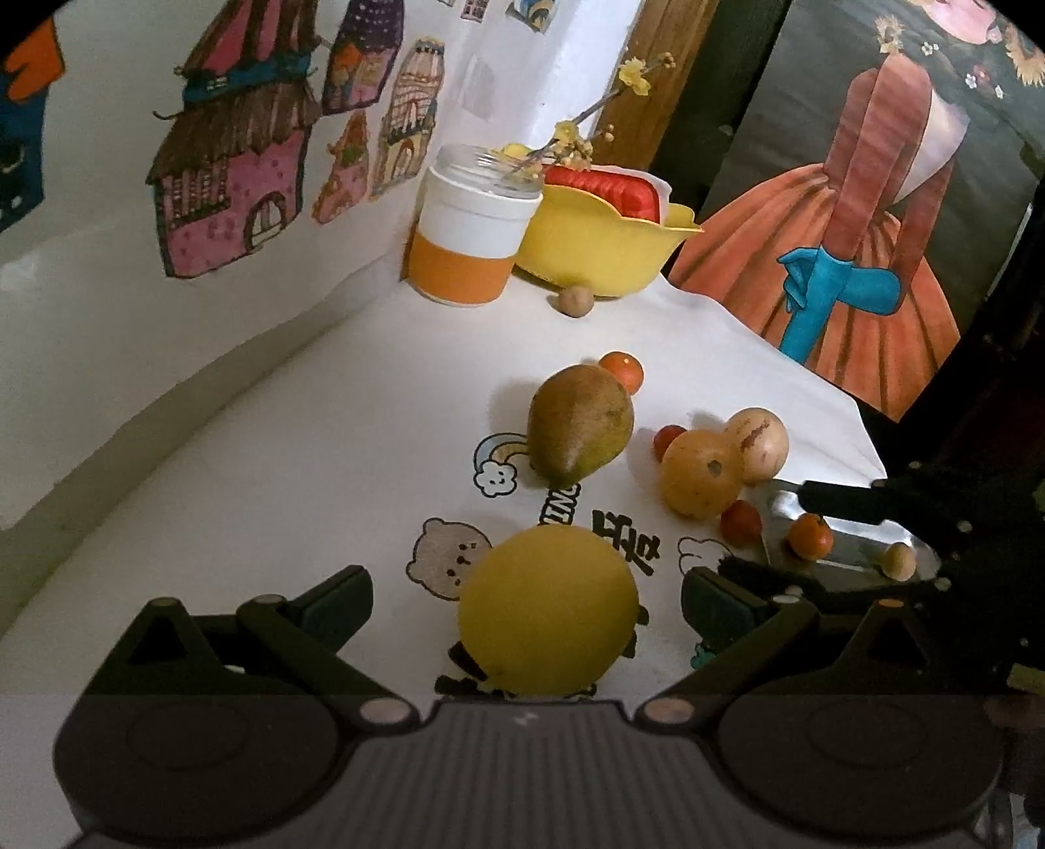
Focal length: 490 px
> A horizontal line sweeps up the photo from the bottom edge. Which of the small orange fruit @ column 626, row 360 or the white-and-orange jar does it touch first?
the small orange fruit
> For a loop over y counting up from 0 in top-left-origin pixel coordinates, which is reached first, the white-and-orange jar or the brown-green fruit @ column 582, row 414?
the white-and-orange jar
